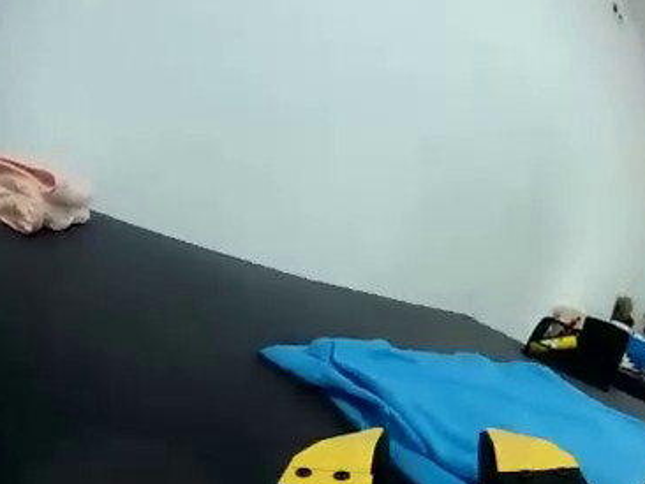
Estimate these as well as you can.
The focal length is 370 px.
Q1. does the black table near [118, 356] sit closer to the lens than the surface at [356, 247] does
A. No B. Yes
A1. B

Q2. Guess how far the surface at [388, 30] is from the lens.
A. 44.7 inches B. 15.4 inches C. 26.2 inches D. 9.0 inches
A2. C

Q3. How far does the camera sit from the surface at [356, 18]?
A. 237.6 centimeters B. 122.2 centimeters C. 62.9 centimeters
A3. C

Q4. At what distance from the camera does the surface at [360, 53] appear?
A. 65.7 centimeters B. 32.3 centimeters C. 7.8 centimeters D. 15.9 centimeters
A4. A

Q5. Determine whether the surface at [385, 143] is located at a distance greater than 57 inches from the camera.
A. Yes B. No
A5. B

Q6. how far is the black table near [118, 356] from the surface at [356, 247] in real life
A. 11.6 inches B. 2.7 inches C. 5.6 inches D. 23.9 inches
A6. D

